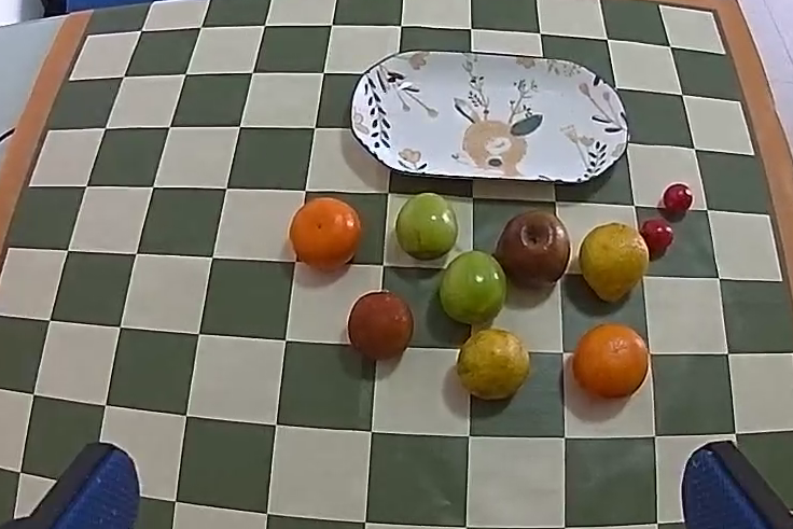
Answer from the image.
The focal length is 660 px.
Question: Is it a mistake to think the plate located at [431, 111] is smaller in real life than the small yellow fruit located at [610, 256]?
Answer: yes

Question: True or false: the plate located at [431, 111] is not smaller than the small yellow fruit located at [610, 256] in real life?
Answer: true

